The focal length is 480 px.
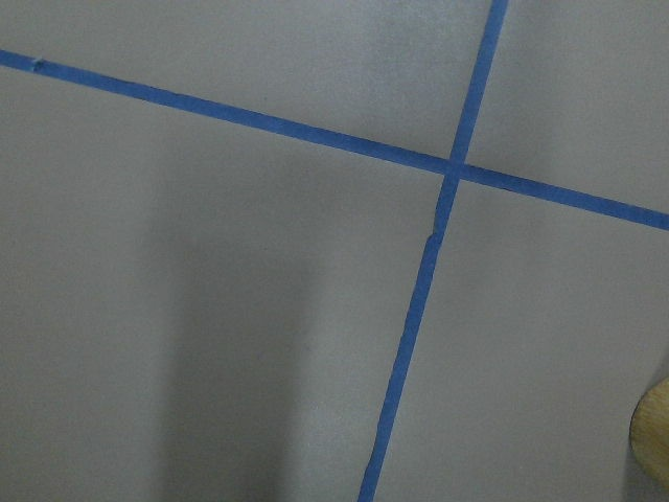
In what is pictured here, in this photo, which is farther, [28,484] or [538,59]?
[28,484]

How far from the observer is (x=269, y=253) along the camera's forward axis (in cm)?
32.0

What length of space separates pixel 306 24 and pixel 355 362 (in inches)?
8.75

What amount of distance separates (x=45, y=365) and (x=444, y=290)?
0.276 meters

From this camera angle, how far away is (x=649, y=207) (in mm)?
308

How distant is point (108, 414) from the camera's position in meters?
0.331

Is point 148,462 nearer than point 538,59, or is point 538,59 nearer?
point 538,59

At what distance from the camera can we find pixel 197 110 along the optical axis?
1.037 feet

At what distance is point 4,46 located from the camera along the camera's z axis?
1.047 feet

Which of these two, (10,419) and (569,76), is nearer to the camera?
(569,76)

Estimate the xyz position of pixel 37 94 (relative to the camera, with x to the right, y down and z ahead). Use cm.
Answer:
(-19.8, -10.3, 32.0)

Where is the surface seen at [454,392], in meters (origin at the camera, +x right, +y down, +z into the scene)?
(0.079, 0.095, 0.321)

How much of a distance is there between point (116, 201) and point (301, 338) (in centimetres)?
15.3

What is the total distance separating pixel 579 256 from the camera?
1.022 feet

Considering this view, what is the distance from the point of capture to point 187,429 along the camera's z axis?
1.081 ft

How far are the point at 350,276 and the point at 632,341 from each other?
7.40 inches

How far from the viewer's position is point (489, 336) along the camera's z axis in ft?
1.042

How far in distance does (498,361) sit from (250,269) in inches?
6.87

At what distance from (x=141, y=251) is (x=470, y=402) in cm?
24.1

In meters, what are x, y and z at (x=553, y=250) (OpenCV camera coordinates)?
(0.140, 0.001, 0.312)

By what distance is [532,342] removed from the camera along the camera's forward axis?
316 mm
